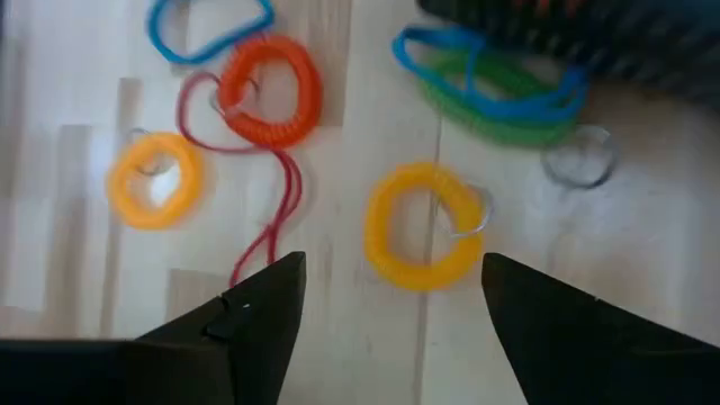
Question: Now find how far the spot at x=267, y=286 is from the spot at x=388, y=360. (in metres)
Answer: 0.093m

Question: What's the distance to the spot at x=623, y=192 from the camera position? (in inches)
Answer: 5.2in

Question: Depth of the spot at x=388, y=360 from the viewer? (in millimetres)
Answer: 153mm

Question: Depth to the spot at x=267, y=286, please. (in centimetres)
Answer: 8.0cm

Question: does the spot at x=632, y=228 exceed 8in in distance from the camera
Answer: no

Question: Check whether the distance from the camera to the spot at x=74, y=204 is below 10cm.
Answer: no

